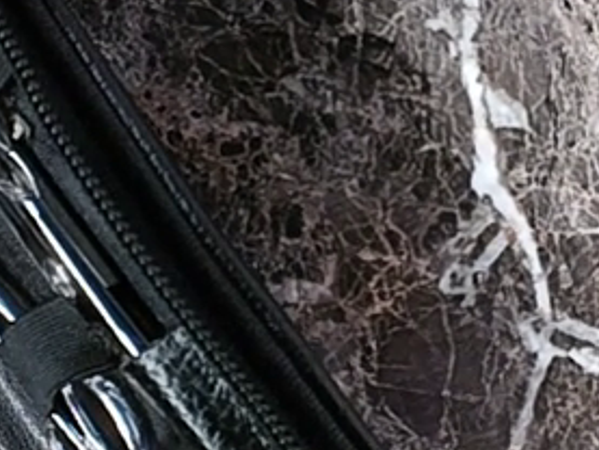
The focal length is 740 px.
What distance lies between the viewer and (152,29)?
0.172 metres

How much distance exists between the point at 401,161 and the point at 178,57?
59 millimetres

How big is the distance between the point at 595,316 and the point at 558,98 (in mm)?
56

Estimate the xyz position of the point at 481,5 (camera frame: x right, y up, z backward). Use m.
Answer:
(0.044, 0.053, -0.171)

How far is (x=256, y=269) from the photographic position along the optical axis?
0.177m

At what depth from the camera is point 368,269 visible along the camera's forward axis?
177 mm

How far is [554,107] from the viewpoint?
0.173 metres

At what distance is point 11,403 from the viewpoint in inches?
6.40

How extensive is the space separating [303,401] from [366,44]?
101 millimetres

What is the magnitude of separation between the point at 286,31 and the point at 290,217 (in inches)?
1.75

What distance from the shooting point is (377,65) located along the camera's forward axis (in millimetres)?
173

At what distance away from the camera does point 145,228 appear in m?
0.097

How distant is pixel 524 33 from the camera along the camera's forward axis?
0.172 m

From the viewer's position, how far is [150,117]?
6.88 inches

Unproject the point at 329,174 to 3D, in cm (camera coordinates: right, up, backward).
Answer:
(0.7, 1.2, -17.5)

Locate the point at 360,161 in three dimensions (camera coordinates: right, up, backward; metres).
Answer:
(0.014, 0.015, -0.175)

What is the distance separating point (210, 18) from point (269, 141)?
0.108ft

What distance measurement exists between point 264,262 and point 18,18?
0.095 metres
